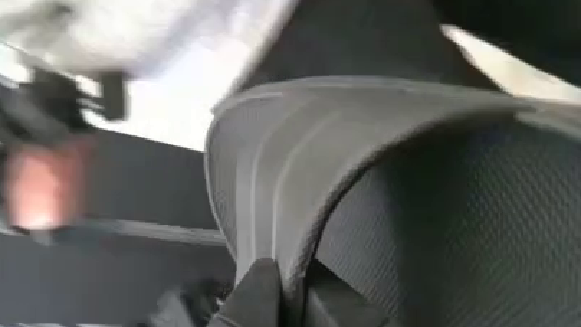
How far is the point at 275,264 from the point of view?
98mm

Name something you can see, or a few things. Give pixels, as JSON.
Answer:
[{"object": "textured sole", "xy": [525, 226]}]

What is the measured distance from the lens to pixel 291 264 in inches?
3.54

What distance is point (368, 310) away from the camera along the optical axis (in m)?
0.076

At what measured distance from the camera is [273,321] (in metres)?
0.071

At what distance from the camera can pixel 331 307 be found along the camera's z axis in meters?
0.076

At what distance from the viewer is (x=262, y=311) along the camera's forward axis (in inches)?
2.90
